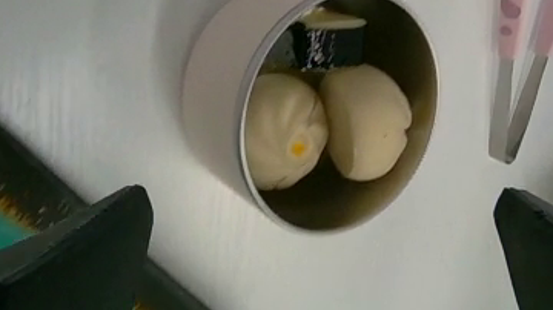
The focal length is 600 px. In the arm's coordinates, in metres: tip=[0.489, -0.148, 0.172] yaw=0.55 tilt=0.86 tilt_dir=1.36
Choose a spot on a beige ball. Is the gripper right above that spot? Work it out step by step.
Beige ball: pixel (367, 108)
Spot straight below the gripper: (111, 86)
Error right in the picture: about 0.099 m
Error up in the picture: about -0.013 m
Picture right, in the arm's axes = (cos(yaw), sin(yaw)) = (cos(0.55), sin(0.55)) = (0.853, 0.523)
Picture up, in the arm's axes = (-sin(yaw), cos(yaw)) = (-0.523, 0.853)
Move = error right * picture right + error up * picture up = 0.099 * (0.853, 0.523) + (-0.013) * (-0.523, 0.853) = (0.091, 0.041) m
Target = tip + move = (0.489, -0.148) + (0.091, 0.041) = (0.580, -0.107) m
Distance to move = sqrt(0.091^2 + 0.041^2) = 0.100 m
Lined up (within 0.02 m)? 0.100 >= 0.02, so no
